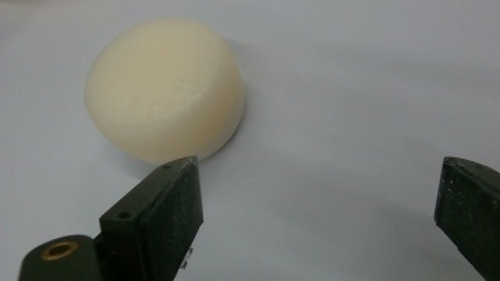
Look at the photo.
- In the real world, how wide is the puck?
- 65 millimetres
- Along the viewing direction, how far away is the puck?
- 119 millimetres
